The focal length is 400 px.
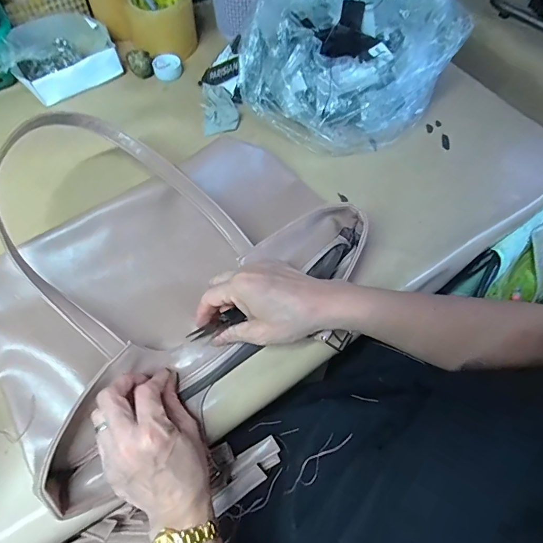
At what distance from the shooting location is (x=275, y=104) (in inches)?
20.86

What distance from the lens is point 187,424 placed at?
1.125 feet

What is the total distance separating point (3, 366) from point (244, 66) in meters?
0.453

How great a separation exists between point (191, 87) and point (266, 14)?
0.474 ft

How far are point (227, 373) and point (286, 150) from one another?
1.039 feet

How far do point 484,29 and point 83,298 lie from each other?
2.598 feet

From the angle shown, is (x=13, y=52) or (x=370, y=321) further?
(x=13, y=52)

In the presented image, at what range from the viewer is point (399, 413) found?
341 millimetres

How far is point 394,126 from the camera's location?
0.543m

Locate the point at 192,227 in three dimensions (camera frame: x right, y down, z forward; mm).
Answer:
(-88, -49, 441)

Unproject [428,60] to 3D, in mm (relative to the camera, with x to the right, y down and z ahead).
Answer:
(192, -259, 508)

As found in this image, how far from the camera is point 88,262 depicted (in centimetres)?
41.1

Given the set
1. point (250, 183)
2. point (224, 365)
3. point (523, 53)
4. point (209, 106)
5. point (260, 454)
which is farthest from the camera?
point (523, 53)

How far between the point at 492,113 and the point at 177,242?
19.88 inches

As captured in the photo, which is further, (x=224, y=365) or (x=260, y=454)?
(x=260, y=454)

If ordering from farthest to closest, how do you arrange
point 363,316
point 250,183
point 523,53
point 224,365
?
point 523,53 → point 250,183 → point 224,365 → point 363,316

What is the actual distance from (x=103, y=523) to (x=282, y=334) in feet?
0.860

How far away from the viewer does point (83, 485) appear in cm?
32.5

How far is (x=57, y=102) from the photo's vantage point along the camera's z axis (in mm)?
569

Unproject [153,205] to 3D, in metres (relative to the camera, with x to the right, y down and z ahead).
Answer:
(-0.130, -0.072, 0.436)

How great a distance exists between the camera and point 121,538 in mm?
387

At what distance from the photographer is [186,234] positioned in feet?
1.447

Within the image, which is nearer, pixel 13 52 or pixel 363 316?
pixel 363 316
